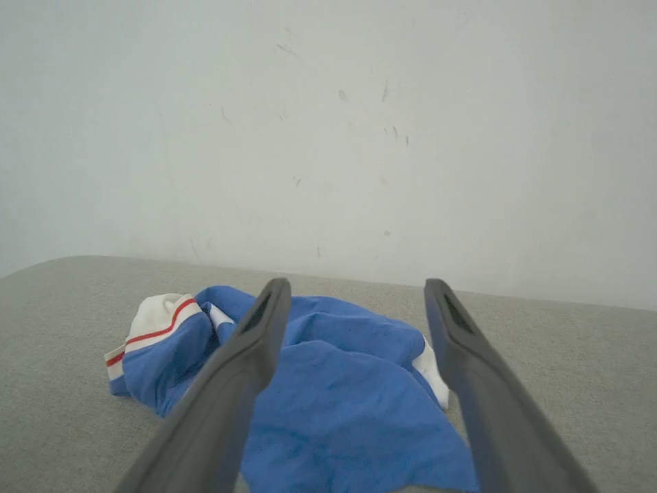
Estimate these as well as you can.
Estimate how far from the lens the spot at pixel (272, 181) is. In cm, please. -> 61.1 cm
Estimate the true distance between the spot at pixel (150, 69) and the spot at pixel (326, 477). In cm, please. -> 66.5 cm
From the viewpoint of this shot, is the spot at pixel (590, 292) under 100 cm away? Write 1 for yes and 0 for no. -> 1
